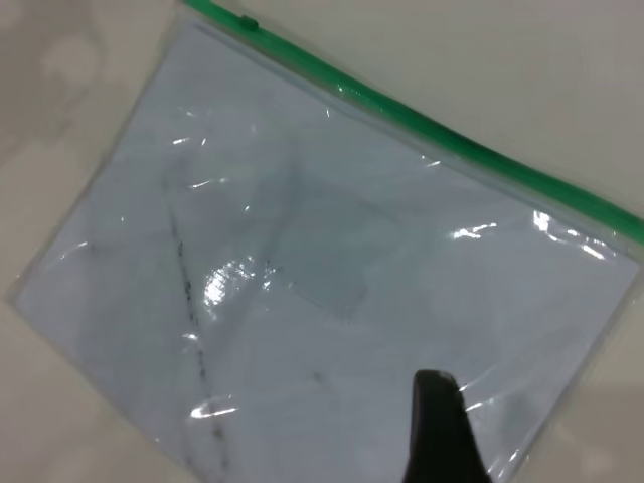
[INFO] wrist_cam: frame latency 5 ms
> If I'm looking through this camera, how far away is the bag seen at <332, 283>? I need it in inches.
~13.3 inches.
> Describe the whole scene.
A clear, shiny plastic pouch with a green zip edge lies at an angle on a pale surface. It looks bluish-grey, with dark marks running along its left part. A dark gripper finger pokes in from the bottom of the view.
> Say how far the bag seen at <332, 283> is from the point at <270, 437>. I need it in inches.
~3.5 inches.
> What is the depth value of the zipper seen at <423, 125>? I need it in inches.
~13.6 inches.
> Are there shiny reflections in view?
Yes, several bright glints.
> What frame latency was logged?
The logged frame latency was 5 ms.
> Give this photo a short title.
Zip pouch on a pale surface
